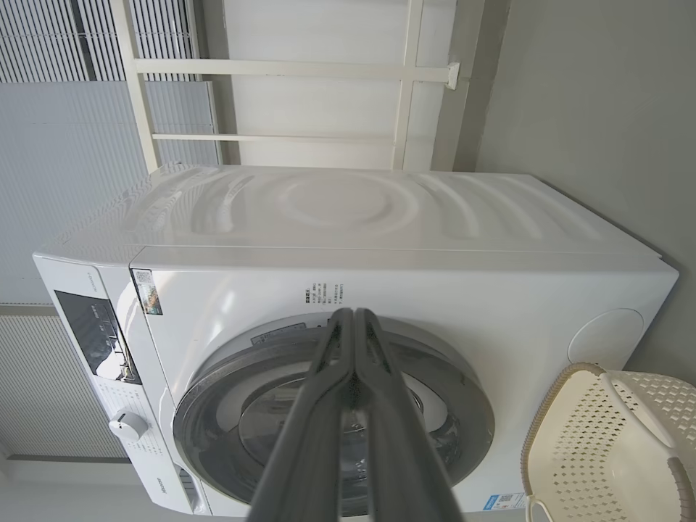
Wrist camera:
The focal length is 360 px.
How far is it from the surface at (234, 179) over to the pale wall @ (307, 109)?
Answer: It comes to 532 mm.
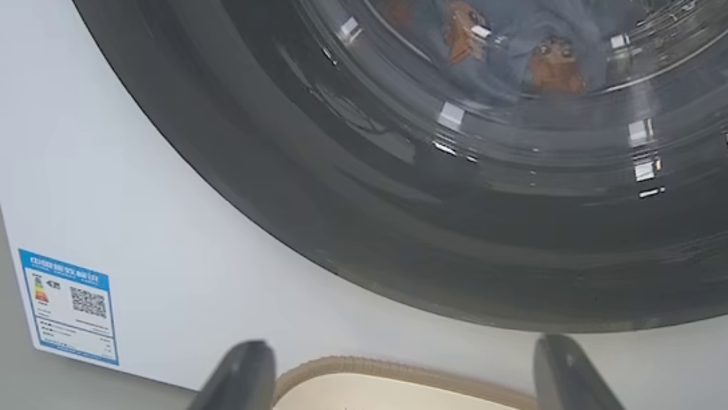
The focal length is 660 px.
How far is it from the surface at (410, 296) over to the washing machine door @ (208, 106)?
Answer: It comes to 147 mm.
